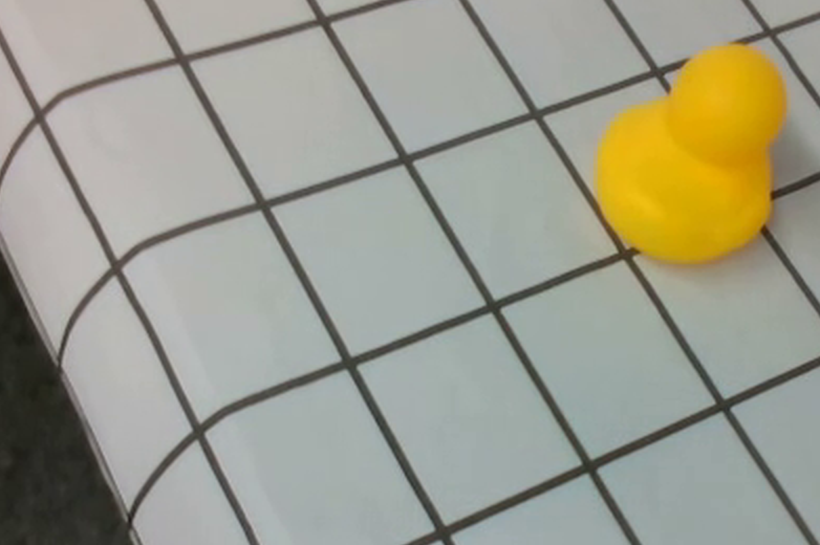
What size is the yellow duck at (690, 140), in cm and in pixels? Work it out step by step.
Physical span: about 6.4 cm
Opposite edges: (670, 261), (706, 50)
Span in pixels = sqrt((706 - 670)^2 + (261 - 50)^2) = 214 px
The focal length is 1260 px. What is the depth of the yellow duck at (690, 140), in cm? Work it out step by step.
Distance = focal length * physical span / span in pixels = 1260 * 6.4 / 214 = 37.7 cm
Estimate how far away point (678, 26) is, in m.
0.448
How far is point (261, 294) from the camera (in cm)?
37.1
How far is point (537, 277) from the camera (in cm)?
39.3
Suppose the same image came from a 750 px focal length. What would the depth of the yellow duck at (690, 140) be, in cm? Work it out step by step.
Distance = focal length * physical span / span in pixels = 750 * 6.4 / 214 = 22.4 cm
